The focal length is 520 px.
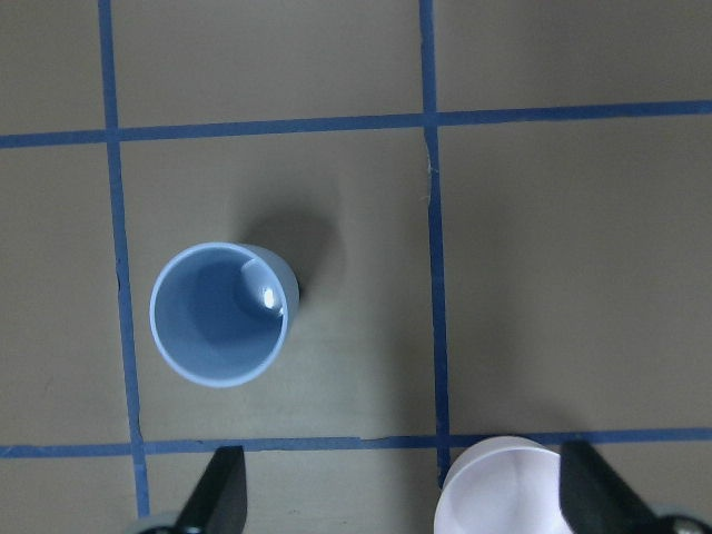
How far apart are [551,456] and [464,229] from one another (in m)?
0.173

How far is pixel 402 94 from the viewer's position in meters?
0.375

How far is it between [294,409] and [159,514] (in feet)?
0.463

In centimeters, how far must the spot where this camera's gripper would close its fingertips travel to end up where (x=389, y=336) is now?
23.3

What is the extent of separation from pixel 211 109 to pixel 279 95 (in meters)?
0.052

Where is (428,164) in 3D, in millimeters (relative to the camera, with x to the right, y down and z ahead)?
(51, -77, 379)

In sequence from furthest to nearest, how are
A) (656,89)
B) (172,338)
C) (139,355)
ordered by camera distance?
(139,355), (656,89), (172,338)

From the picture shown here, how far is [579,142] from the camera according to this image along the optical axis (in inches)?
14.66

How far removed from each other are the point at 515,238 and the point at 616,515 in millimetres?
286

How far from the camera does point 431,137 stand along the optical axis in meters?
0.378

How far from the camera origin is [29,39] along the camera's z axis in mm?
384

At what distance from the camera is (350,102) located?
37.8 centimetres

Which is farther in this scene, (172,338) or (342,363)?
(342,363)

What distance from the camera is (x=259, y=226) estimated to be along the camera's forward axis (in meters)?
0.390

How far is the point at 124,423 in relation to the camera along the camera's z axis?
40.9 centimetres

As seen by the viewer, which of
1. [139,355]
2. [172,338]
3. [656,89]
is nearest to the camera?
[172,338]

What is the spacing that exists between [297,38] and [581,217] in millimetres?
245

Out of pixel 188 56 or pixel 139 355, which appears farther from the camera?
pixel 139 355

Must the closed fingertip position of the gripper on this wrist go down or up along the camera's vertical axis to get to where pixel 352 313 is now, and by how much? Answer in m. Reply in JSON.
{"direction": "up", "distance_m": 0.024}

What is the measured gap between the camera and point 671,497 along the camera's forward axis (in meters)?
0.392

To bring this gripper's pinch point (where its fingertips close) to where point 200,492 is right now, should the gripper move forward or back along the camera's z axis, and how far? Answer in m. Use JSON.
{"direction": "back", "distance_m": 0.042}

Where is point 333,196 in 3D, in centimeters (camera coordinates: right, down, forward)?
(-1.9, -5.4, 38.5)

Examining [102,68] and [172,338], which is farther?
[102,68]

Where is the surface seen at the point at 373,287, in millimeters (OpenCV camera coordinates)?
(11, 14, 390)

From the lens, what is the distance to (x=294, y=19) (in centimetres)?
37.4

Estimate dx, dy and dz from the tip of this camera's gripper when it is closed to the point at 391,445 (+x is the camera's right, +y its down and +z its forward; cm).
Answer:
(1.2, 7.9, 23.9)

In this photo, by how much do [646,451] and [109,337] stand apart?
422mm
